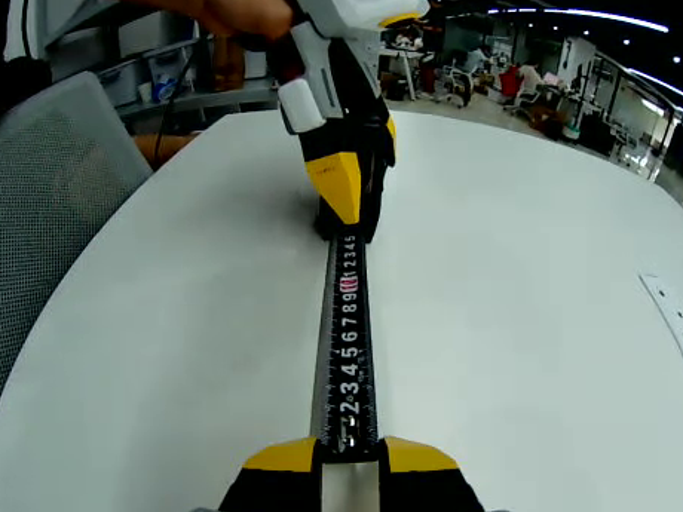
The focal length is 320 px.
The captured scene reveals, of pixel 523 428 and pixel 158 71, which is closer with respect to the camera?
pixel 523 428

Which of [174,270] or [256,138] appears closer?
[174,270]

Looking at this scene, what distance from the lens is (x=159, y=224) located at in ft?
0.86

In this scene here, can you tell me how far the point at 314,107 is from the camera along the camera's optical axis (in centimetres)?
16.8

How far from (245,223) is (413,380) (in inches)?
7.30

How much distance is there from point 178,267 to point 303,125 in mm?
138

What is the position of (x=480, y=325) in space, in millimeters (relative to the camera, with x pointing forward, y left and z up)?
(178, -86, -42)

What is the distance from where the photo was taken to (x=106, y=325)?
0.561ft

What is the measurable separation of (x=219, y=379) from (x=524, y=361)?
0.18 meters

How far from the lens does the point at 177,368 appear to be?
0.15 meters

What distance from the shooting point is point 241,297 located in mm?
193

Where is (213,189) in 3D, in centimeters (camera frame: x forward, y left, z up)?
(31.1, 13.6, 7.4)

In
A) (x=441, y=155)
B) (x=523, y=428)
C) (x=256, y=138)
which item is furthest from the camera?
(x=256, y=138)

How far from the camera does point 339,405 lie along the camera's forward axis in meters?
0.12

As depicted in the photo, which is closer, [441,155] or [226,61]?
[441,155]

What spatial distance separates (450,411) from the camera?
13.6 centimetres

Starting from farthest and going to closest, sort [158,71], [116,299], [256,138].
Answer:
[158,71]
[256,138]
[116,299]

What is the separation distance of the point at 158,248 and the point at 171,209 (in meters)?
0.07

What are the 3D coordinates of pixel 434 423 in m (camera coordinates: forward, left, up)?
(0.131, -0.045, -0.080)

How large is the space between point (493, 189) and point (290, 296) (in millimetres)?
264

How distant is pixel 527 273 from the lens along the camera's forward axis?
0.708 feet

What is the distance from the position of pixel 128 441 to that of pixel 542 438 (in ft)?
0.72

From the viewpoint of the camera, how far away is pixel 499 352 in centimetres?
16.2
